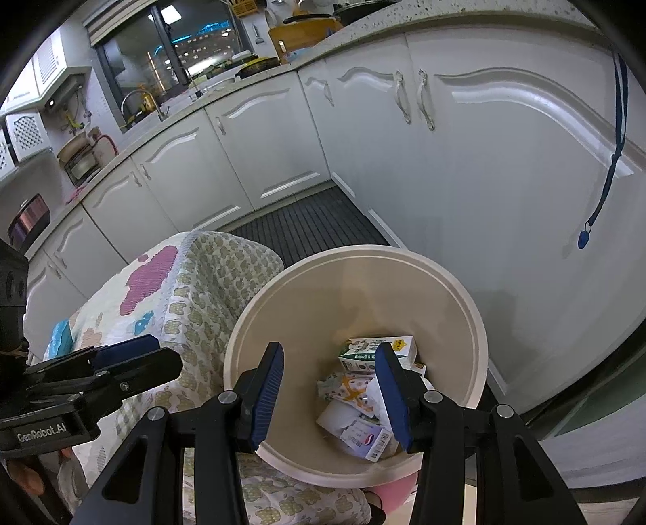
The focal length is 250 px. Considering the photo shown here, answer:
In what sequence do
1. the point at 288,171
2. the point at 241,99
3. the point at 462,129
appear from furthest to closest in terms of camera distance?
the point at 288,171 > the point at 241,99 > the point at 462,129

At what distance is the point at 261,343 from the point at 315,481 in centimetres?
18.1

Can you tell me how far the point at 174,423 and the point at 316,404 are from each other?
0.372 m

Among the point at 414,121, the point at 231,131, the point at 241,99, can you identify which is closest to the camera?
the point at 414,121

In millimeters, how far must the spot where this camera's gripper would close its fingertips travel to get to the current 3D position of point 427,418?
68

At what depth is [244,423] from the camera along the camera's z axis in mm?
70

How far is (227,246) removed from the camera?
41.1 centimetres

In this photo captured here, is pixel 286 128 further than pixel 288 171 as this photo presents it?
No

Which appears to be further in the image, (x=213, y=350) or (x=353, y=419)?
(x=353, y=419)

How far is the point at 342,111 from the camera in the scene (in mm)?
650

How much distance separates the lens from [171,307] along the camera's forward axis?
230 millimetres

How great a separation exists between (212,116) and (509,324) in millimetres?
1317

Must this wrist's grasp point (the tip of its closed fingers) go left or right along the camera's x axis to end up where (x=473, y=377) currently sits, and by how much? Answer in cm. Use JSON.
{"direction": "right", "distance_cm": 12.4}

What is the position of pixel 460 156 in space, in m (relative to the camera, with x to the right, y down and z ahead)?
(0.204, -0.197, 0.297)

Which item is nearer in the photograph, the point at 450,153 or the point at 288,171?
the point at 450,153

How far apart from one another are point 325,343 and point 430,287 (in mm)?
205

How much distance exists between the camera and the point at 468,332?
20.7 centimetres

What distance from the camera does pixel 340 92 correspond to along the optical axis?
0.571 metres

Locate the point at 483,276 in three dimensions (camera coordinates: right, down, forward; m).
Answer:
(0.277, -0.020, 0.376)

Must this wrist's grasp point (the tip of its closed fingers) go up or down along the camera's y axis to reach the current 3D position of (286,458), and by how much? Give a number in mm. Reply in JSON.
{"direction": "down", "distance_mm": 107}

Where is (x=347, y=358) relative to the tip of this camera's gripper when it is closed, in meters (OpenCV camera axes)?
(0.035, 0.078, 0.261)

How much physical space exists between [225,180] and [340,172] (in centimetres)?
59.4

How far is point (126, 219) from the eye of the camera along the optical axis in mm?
1042

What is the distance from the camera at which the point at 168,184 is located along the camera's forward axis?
102.5 cm

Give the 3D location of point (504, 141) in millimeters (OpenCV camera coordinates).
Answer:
(214, -173, 201)

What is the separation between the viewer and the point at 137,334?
8.58 inches

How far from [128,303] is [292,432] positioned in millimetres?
284
